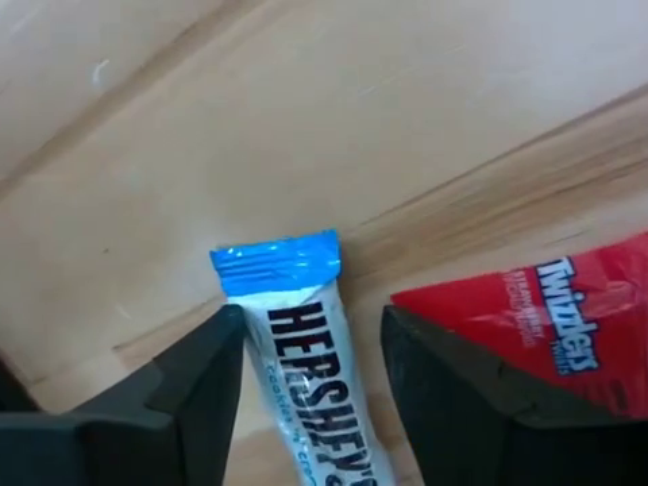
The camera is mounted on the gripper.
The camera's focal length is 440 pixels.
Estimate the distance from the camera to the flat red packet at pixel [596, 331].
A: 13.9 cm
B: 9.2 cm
B
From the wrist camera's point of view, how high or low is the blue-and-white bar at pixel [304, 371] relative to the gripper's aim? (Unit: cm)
Down: 0.5 cm
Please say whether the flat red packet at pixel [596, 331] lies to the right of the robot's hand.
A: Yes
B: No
A
